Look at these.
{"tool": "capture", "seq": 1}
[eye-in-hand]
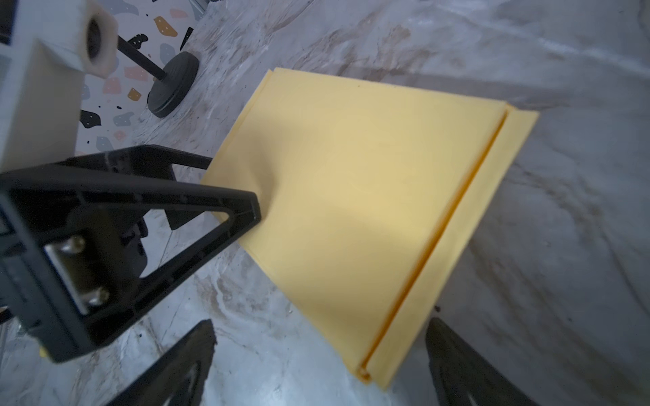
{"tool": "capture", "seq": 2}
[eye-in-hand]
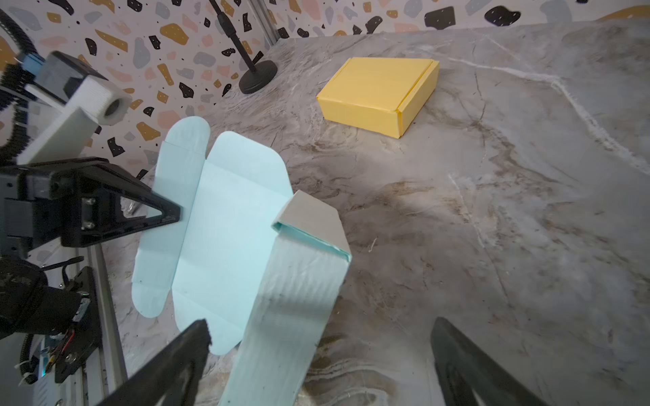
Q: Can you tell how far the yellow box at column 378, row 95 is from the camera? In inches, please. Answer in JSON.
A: {"result_in": 12.7}
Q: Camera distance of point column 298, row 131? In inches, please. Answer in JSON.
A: {"result_in": 16.8}
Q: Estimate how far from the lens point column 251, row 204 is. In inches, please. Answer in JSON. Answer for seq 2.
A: {"result_in": 8.7}
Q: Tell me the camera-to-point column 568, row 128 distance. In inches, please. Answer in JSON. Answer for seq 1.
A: {"result_in": 4.1}
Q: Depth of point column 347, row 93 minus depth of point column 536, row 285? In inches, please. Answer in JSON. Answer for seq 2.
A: {"result_in": 6.5}
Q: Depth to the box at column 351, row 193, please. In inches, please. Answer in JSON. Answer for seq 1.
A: {"result_in": 3.9}
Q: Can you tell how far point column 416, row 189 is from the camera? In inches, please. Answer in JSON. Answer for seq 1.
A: {"result_in": 3.4}
